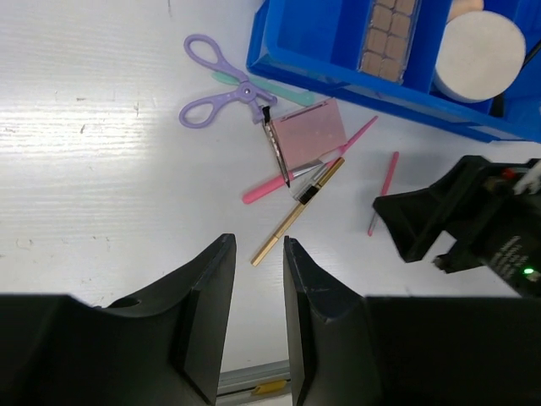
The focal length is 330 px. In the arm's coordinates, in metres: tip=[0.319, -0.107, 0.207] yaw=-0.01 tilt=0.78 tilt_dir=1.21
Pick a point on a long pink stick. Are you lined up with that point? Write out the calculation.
Long pink stick: pixel (275, 183)
Where the gripper would land if lowered vertically: (203, 193)
Error right in the picture ≈ 0.074 m
Error up in the picture ≈ 0.009 m
Picture right, in the arm's axes = (cos(yaw), sin(yaw)) = (cos(-0.01), sin(-0.01)) = (1.000, -0.010)
Picture up, in the arm's axes = (-sin(yaw), cos(yaw)) = (0.010, 1.000)
Move = error right * picture right + error up * picture up = 0.074 * (1.000, -0.010) + 0.009 * (0.010, 1.000) = (0.074, 0.008) m
New position = tip + move = (0.319, -0.107) + (0.074, 0.008) = (0.393, -0.099) m
Distance to move = sqrt(0.074^2 + 0.008^2) = 0.074 m
Lined up (within 0.02 m)? 0.074 >= 0.02, so no
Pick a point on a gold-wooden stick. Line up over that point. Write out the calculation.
Gold-wooden stick: pixel (327, 175)
Where the gripper would land if lowered vertically: (203, 193)
Error right in the picture ≈ 0.134 m
Error up in the picture ≈ 0.016 m
Picture right, in the arm's axes = (cos(yaw), sin(yaw)) = (cos(-0.01), sin(-0.01)) = (1.000, -0.010)
Picture up, in the arm's axes = (-sin(yaw), cos(yaw)) = (0.010, 1.000)
Move = error right * picture right + error up * picture up = 0.134 * (1.000, -0.010) + 0.016 * (0.010, 1.000) = (0.134, 0.015) m
New position = tip + move = (0.319, -0.107) + (0.134, 0.015) = (0.453, -0.092) m
Distance to move = sqrt(0.134^2 + 0.015^2) = 0.135 m
Already lined up (within 0.02 m)? 0.135 >= 0.02, so no
